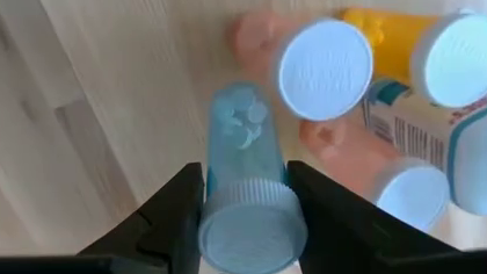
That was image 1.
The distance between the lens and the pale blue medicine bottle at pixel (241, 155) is 3.8 inches.
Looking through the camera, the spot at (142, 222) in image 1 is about 2.7 inches away.
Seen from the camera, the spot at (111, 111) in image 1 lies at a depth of 5.7 inches.
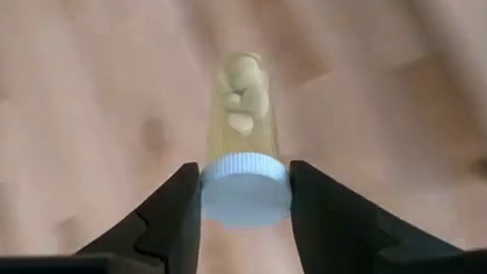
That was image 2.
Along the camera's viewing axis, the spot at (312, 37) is 11.9 inches out.
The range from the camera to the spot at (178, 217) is 2.8 inches.
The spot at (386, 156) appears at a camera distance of 11.2 inches.
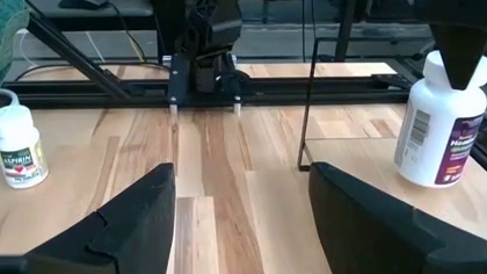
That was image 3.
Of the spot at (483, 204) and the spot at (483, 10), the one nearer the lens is the spot at (483, 10).
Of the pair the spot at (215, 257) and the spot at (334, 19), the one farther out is the spot at (334, 19).
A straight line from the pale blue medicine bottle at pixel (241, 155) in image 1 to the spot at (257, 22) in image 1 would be 2.3 inches long.
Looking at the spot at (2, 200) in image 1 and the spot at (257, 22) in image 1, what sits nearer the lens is the spot at (257, 22) in image 1.
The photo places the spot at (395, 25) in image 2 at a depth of 11.5 inches.
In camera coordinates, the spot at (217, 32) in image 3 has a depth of 22.1 inches.
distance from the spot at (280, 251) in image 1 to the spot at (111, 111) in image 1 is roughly 3.6 inches
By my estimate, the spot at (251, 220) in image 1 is 3.3 inches from the camera.
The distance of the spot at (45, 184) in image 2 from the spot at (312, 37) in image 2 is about 10.3 inches.
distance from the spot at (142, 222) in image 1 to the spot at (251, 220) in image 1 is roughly 1.0 inches
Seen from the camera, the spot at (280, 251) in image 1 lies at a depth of 3.4 inches.
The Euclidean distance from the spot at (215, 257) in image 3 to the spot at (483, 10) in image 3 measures 12.5 inches.
